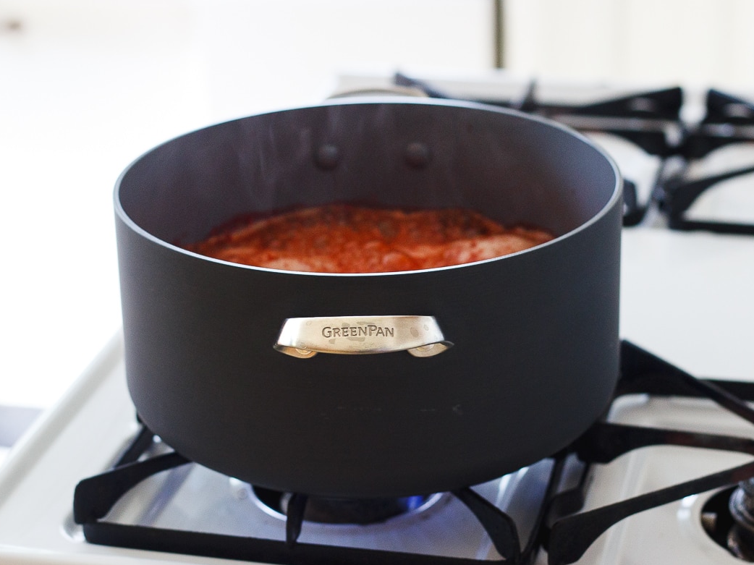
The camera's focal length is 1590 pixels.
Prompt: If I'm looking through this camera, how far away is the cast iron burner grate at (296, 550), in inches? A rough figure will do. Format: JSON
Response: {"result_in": 31}

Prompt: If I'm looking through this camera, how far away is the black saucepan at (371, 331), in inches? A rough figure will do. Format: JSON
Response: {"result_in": 28}

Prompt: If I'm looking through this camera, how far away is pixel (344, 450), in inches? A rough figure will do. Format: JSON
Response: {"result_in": 29}

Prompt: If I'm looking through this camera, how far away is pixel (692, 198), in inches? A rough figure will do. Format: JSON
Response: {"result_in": 45}

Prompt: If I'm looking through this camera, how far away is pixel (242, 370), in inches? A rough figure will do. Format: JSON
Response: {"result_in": 29}

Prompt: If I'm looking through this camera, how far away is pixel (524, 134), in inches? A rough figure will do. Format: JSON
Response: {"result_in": 37}

